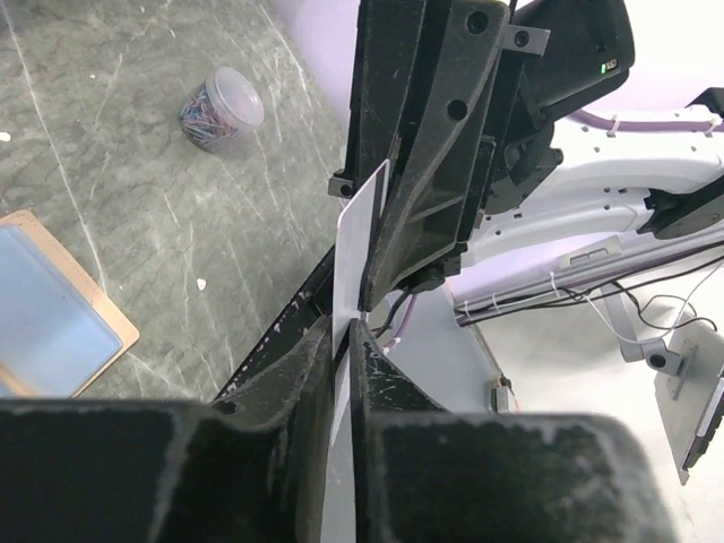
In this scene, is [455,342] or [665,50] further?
[455,342]

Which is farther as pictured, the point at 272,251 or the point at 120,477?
the point at 272,251

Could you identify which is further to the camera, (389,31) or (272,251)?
(272,251)

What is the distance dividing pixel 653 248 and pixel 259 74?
662 millimetres

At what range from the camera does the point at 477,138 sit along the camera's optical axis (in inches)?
7.11

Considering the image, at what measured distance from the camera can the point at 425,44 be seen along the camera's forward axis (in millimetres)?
164

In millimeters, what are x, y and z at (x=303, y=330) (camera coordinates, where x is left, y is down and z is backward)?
(59, 58, -455)

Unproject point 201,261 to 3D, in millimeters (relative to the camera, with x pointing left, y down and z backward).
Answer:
(134, -11, -373)

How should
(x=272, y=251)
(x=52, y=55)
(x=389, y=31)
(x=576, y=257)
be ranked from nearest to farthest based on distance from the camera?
(x=389, y=31), (x=52, y=55), (x=272, y=251), (x=576, y=257)

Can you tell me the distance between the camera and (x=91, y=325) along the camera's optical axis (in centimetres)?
26.9

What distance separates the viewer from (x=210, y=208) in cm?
40.3

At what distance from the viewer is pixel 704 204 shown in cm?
38.9

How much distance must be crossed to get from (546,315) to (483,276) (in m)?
0.273

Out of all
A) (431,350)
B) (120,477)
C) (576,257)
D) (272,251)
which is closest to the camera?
(120,477)

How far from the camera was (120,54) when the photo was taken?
37.2cm

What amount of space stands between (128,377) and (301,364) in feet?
0.788

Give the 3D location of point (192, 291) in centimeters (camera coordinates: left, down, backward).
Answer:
(13.5, 1.4, -35.6)

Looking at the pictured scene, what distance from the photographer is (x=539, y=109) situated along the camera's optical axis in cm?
26.3

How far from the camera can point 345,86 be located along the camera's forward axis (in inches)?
28.53

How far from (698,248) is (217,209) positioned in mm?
721

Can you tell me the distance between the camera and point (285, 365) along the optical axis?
0.099m

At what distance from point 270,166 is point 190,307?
21.6 centimetres

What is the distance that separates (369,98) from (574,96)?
0.157 meters
